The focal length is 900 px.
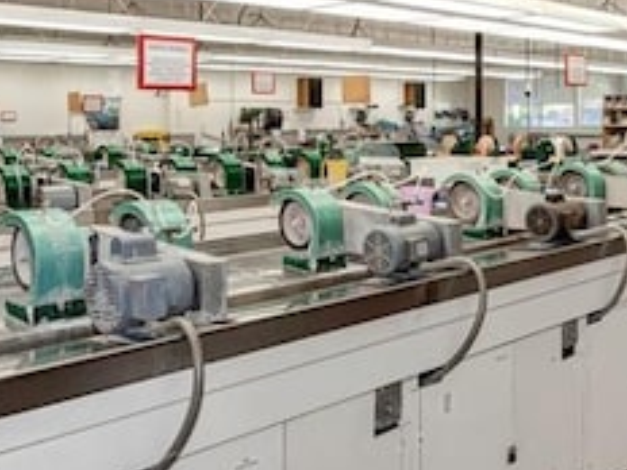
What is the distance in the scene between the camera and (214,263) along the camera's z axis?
1798mm

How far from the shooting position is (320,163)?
24.6ft

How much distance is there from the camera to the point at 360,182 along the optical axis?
278cm

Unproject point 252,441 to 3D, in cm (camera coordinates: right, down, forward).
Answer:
(-13, 43, 188)

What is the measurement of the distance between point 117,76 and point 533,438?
12.5 m

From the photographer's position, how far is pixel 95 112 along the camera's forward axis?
11.0 meters

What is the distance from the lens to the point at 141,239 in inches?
71.1

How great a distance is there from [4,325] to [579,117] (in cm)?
1753

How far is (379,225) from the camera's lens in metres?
2.32

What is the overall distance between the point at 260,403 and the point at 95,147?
26.2 feet

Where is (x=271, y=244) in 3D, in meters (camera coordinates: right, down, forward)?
(-0.14, 0.03, 2.96)

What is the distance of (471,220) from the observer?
10.2 feet

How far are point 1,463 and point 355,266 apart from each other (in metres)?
1.21

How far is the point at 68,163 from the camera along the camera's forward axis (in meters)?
7.33

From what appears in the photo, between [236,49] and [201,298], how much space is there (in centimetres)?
944

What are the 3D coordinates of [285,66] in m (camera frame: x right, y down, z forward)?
(-0.37, -2.21, 11.83)

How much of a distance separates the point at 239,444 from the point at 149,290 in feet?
1.28

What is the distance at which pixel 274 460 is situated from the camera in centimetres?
193
